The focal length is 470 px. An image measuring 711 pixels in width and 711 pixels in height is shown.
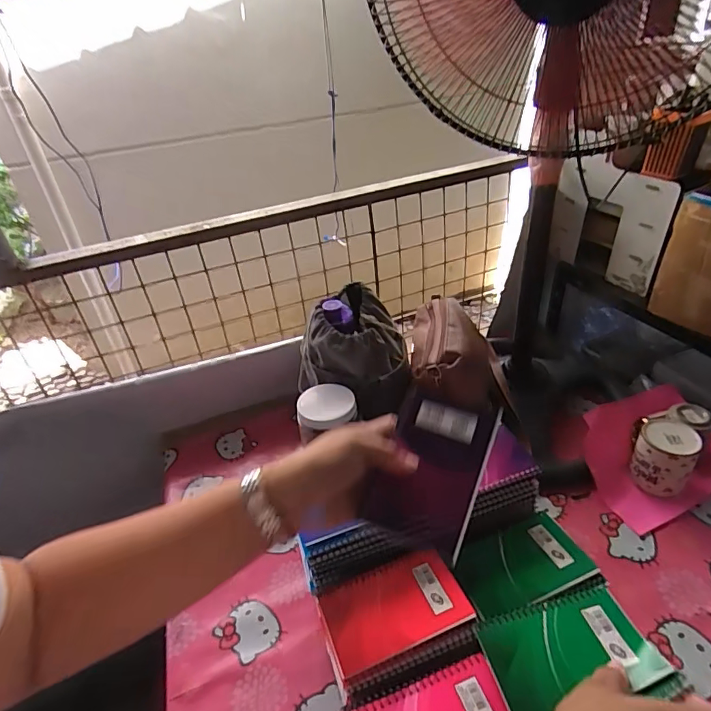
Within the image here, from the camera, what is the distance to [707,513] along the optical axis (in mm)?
700

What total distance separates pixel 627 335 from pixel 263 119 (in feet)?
5.745

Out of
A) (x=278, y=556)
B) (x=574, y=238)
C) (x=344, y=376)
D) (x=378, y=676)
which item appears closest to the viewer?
(x=378, y=676)

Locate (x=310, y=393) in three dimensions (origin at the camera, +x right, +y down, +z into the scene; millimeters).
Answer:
(-77, 64, 797)

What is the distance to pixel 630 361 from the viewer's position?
109.3cm

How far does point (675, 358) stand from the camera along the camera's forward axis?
1.072 m

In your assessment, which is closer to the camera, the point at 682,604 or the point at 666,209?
the point at 682,604

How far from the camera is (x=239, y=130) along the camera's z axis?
7.059 ft

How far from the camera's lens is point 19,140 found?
5.666 ft

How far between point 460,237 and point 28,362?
0.873 meters

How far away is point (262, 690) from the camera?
0.572 metres

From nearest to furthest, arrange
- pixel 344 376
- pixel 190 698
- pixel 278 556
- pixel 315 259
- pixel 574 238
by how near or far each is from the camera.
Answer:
pixel 190 698 < pixel 278 556 < pixel 344 376 < pixel 315 259 < pixel 574 238

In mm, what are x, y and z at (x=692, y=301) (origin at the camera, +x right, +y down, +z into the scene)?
(567, -90, 792)

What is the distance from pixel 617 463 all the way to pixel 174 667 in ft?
2.358

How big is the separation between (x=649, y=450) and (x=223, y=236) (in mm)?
773

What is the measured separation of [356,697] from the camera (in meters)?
0.404

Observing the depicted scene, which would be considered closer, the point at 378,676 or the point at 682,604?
the point at 378,676

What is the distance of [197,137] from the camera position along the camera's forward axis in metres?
2.076

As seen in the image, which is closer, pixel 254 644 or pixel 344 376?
pixel 254 644

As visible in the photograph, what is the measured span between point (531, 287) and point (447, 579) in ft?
1.904

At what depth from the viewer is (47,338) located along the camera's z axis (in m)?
0.803

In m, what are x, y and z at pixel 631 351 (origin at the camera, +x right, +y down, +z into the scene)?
(0.648, -0.010, 1.103)

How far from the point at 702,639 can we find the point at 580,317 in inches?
34.93
